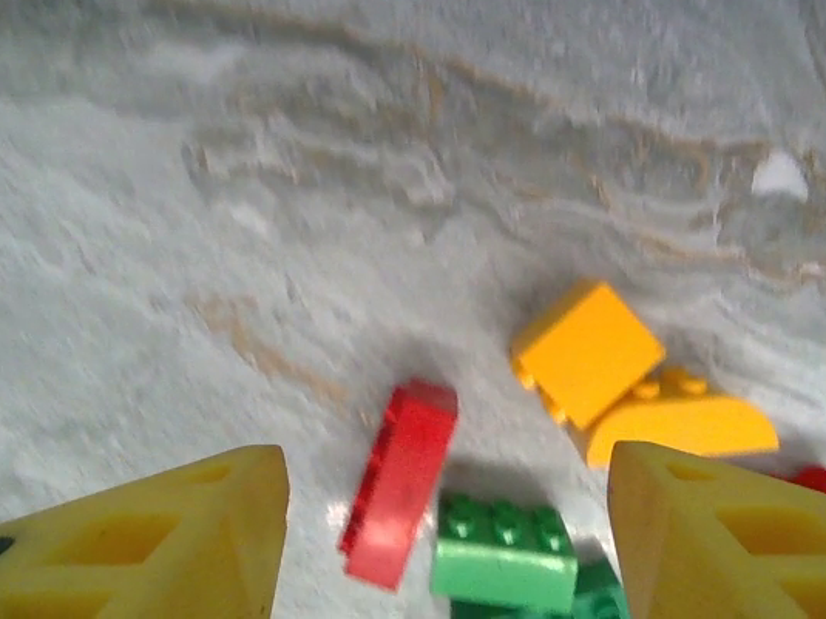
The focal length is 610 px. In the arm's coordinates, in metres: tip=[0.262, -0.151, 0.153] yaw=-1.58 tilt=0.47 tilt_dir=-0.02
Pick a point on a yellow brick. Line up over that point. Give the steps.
Yellow brick: at (585, 349)
Where the gripper would land: (443, 350)
Gap right in the picture ≈ 0.047 m
Gap up in the picture ≈ 0.005 m
Picture right, in the arm's axes = (cos(yaw), sin(yaw)) = (cos(-1.58), sin(-1.58)) = (-0.009, -1.000)
Picture up, in the arm's axes = (-sin(yaw), cos(yaw)) = (1.000, -0.009)
Move = gap right × picture right + gap up × picture up = 0.047 × (-0.009, -1.000) + 0.005 × (1.000, -0.009) = (0.005, -0.047) m
Target = tip + move = (0.262, -0.151) + (0.005, -0.047) = (0.267, -0.198) m
Length of the move = √(0.005² + (-0.047)²) = 0.047 m
Already lined up (within 0.02 m)? 0.047 ≥ 0.02, so no
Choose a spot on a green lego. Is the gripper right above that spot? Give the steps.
Green lego: at (502, 553)
Where the gripper would land: (443, 350)
Gap right in the picture ≈ 0.020 m
Gap up in the picture ≈ -0.063 m
Picture right, in the arm's axes = (cos(yaw), sin(yaw)) = (cos(-1.58), sin(-1.58)) = (-0.009, -1.000)
Picture up, in the arm's axes = (-sin(yaw), cos(yaw)) = (1.000, -0.009)
Move = gap right × picture right + gap up × picture up = 0.020 × (-0.009, -1.000) + (-0.063) × (1.000, -0.009) = (-0.063, -0.019) m
Target = tip + move = (0.262, -0.151) + (-0.063, -0.019) = (0.199, -0.170) m
Length of the move = √((-0.063)² + (-0.019)²) = 0.066 m
Lined up (within 0.02 m)? 0.066 ≥ 0.02, so no
